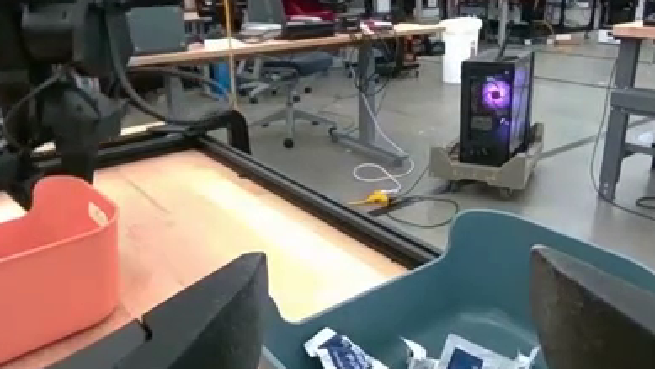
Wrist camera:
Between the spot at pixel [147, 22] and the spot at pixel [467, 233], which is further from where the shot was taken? The spot at pixel [147, 22].
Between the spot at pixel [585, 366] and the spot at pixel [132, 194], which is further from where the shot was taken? The spot at pixel [132, 194].
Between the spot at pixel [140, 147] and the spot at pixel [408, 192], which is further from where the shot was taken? The spot at pixel [408, 192].
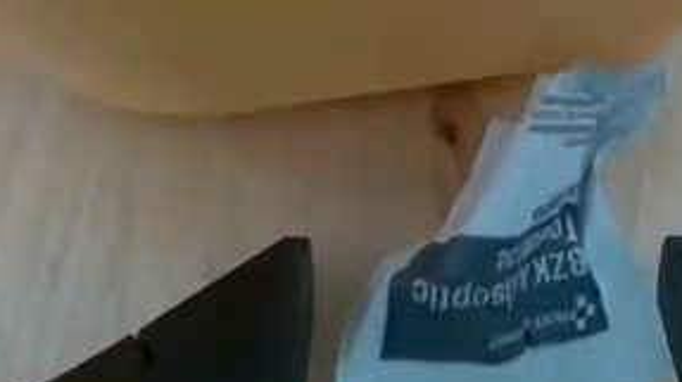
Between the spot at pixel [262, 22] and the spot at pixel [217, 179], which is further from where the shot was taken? The spot at pixel [217, 179].
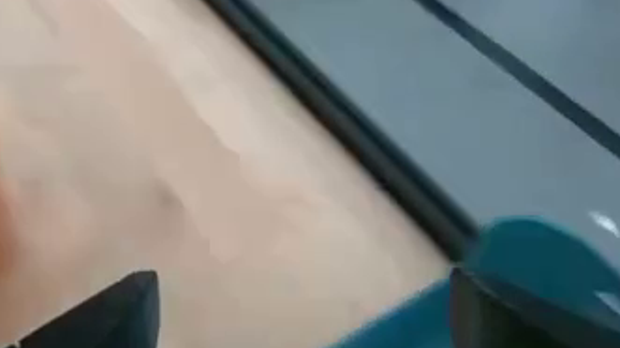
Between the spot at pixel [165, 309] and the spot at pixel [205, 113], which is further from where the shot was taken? The spot at pixel [205, 113].
